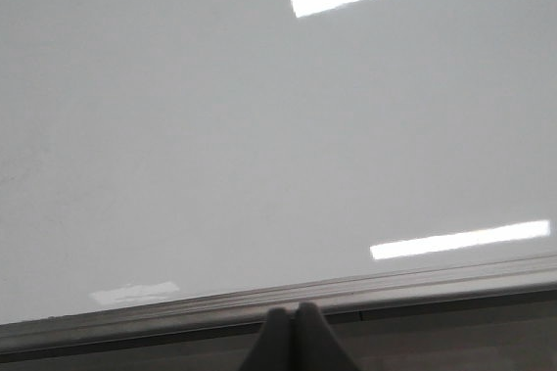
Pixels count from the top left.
- How much reach is still needed along the approach axis to get level with the ledge at (291, 300)? Report lengths in inches. Use a full sentence.
- Counting only the direction the gripper points, the ledge at (291, 300) is ahead of the jaw tips by 6.7 in.
- Does the direction the gripper faces take it within 2 in of the ledge at (291, 300)?
- Nope.
